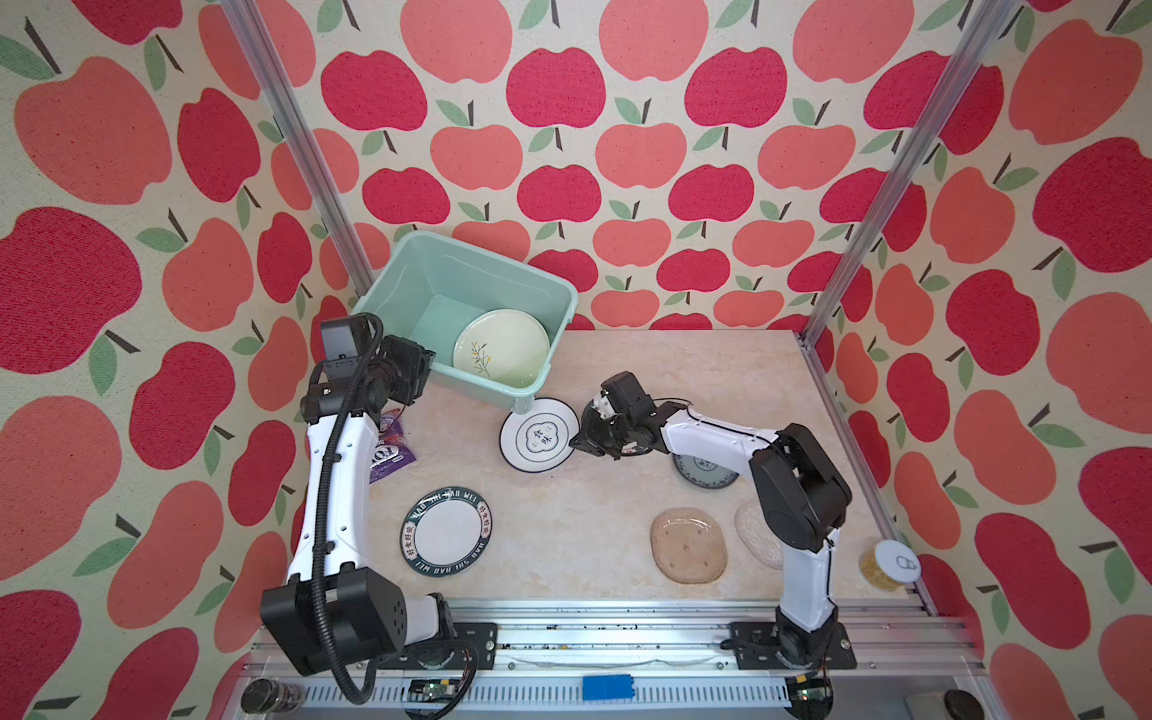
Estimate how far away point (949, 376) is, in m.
0.801
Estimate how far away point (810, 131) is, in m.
0.872
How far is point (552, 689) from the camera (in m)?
0.719
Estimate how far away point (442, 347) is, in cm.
94.4
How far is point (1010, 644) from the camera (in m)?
0.690
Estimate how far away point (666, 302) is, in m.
1.203
